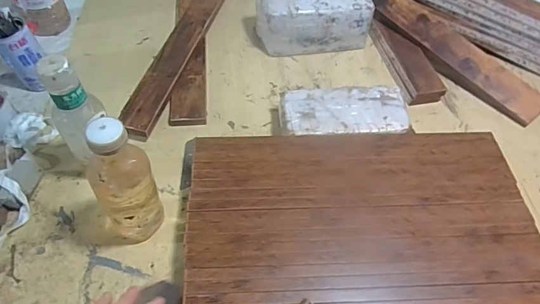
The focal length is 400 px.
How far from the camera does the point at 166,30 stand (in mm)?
863

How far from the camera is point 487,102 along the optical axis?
747 mm

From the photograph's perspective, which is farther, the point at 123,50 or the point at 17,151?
the point at 123,50

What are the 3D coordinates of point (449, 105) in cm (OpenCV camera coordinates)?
(34.0, -8.7, 75.5)

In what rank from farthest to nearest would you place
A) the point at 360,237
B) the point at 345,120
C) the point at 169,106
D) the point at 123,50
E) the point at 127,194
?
the point at 123,50
the point at 169,106
the point at 345,120
the point at 360,237
the point at 127,194

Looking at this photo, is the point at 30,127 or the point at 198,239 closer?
the point at 198,239

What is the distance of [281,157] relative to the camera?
584 mm

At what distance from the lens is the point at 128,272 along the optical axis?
0.533 m

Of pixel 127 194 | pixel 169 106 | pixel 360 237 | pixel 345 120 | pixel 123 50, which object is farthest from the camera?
pixel 123 50

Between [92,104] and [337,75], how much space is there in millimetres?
453

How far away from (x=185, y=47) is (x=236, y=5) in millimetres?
221

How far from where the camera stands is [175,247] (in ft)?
1.828

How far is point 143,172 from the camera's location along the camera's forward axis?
469 millimetres

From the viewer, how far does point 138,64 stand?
78.3 centimetres

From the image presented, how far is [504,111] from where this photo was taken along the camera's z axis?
732mm

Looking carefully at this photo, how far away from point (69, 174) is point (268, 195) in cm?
33.5

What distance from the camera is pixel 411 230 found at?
20.37 inches

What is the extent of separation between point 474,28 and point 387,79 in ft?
0.740

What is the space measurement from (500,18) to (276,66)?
1.459ft

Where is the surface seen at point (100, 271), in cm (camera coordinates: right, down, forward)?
(-23.0, 16.2, 53.1)

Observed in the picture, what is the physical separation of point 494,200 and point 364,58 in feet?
1.295

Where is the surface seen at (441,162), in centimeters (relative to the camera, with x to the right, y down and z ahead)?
(25.3, 1.5, 58.4)
